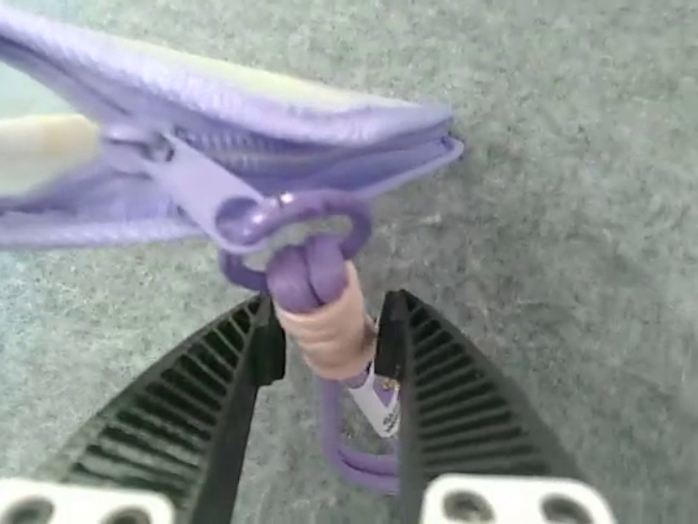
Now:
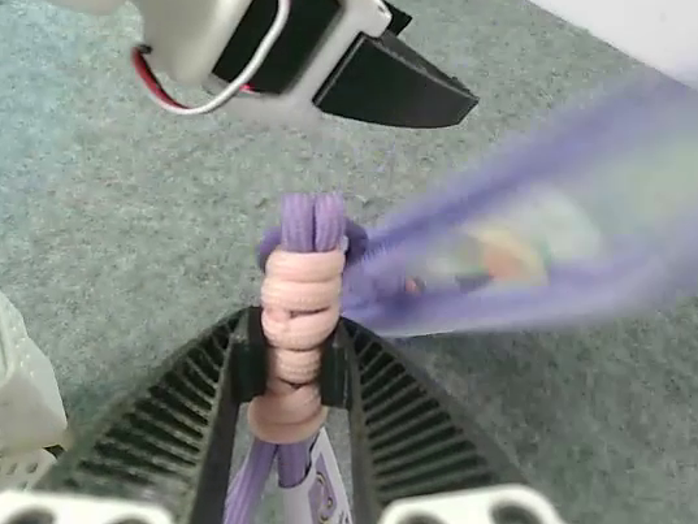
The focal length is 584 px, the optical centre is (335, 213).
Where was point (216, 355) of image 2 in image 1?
on the gripper
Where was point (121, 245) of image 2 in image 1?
[97, 409]
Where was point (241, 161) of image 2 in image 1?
hidden
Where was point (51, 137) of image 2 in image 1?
out of view
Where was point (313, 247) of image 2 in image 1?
moved
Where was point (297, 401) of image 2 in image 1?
moved
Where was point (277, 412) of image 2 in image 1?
moved
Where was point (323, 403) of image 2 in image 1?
on the gripper
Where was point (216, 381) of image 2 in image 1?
on the gripper
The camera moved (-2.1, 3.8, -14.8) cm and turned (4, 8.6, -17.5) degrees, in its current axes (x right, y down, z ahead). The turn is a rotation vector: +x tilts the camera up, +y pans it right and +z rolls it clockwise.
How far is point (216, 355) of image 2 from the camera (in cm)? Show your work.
Match in image 1: it moves with the camera, so can't triangulate
Depth ~ 10.9 cm
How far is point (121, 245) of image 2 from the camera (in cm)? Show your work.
Match in image 1: (97, 409)
Lens distortion: small
Without the rotation = (97, 409) rotated by (-4, -8.6, 17.5) degrees = (-81, 369)
Shift in x = -81 - 121 = -202 px
Pixels from centre = -81 - 335 = -416 px
Depth = (focal length * move right - pixels from centre * move ahead) / shift = (584 * (-2.1) - (-416) * (-14.8)) / (-202) = (-1226.4 - 6156.8) / (-202) = -7383.2 / (-202) = 36.6 cm
